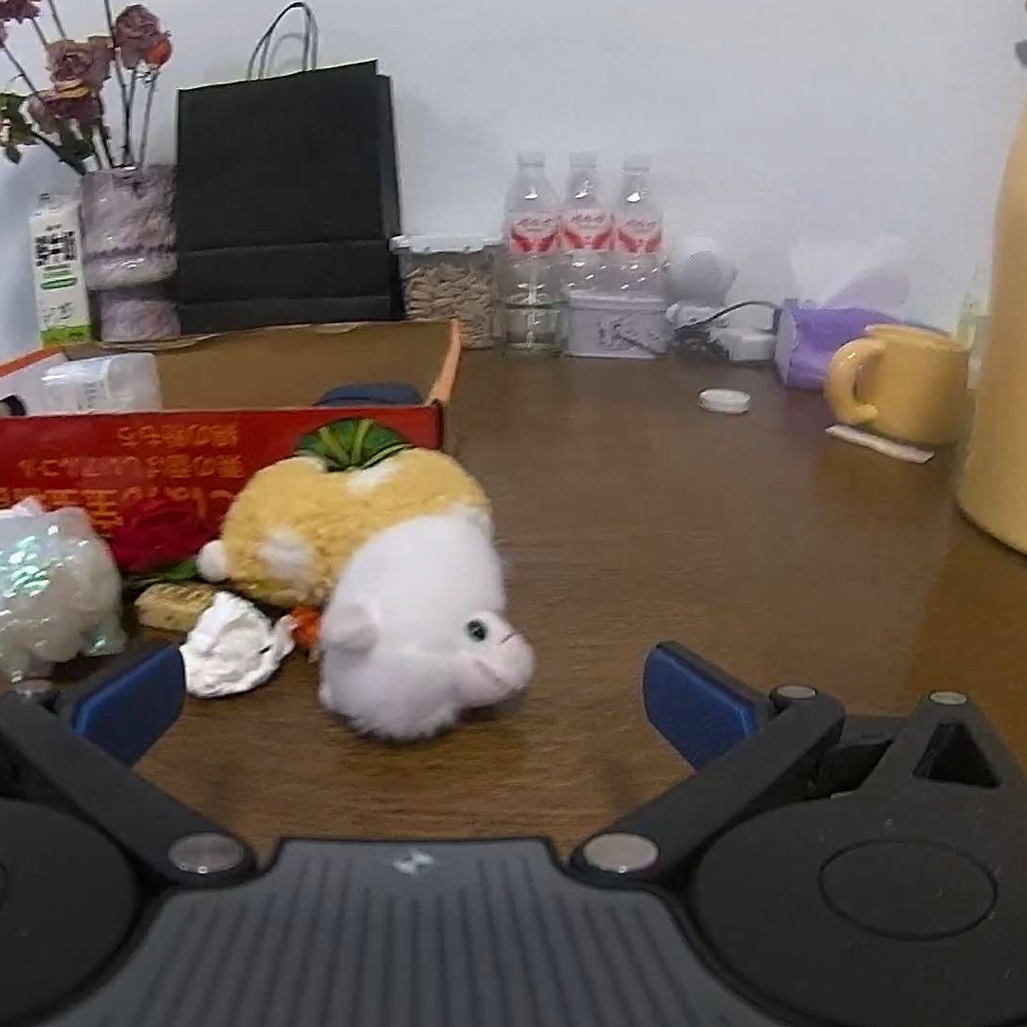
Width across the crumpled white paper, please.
3.2 cm wide.
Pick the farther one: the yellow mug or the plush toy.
The yellow mug lies farther out.
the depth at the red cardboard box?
The depth is 31.3 cm.
